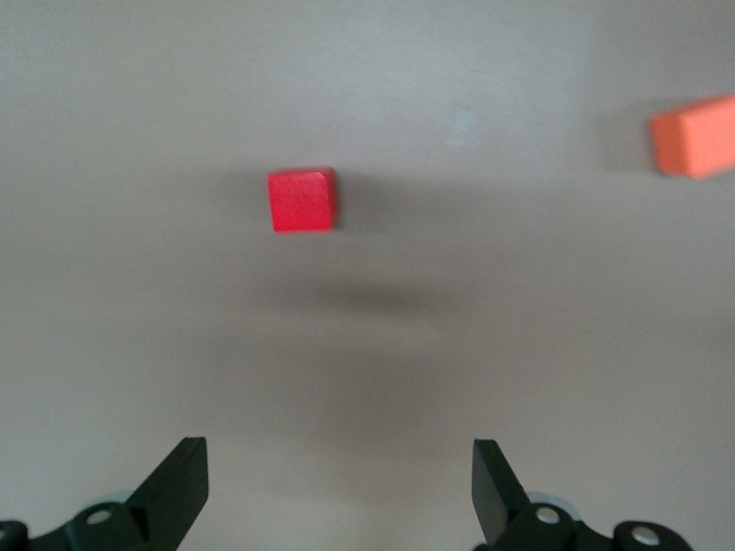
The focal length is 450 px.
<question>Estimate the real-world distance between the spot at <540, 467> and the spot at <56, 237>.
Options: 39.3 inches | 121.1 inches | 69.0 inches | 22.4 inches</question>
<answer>22.4 inches</answer>
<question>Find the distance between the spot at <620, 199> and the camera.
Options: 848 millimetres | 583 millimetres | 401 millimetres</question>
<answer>401 millimetres</answer>
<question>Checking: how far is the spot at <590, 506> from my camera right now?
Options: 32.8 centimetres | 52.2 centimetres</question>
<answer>52.2 centimetres</answer>
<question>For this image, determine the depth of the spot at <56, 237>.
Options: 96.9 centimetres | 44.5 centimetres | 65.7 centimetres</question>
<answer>44.5 centimetres</answer>
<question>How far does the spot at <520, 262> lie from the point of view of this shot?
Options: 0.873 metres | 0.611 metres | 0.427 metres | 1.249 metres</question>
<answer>0.427 metres</answer>
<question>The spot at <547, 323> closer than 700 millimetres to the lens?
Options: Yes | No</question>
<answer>Yes</answer>
